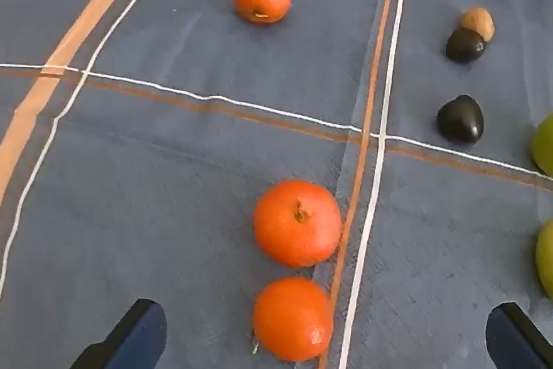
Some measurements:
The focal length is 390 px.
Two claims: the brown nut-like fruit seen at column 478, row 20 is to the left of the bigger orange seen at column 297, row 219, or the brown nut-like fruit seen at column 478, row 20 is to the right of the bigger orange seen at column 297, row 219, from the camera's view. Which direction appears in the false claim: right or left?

left

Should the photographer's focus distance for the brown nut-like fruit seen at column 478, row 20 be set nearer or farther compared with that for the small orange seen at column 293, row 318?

farther

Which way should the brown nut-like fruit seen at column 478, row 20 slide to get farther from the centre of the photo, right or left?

right

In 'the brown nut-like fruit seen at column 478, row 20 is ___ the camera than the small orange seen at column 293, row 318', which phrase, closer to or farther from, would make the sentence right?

farther from

